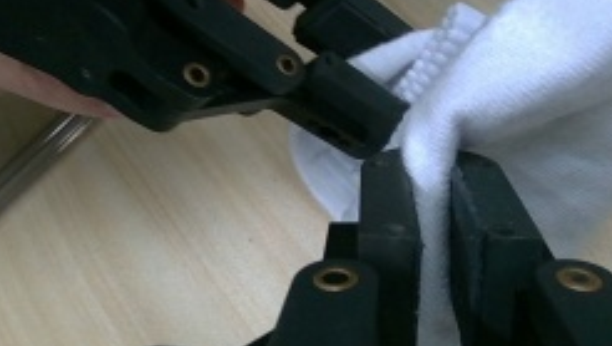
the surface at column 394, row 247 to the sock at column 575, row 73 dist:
4.2 cm
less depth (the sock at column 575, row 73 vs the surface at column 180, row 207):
the sock at column 575, row 73
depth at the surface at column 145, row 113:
11.6 cm
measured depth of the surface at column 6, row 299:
20.2 cm
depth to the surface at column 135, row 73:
10.9 cm
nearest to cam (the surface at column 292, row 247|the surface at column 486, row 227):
the surface at column 486, row 227
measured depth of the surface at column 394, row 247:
7.3 cm
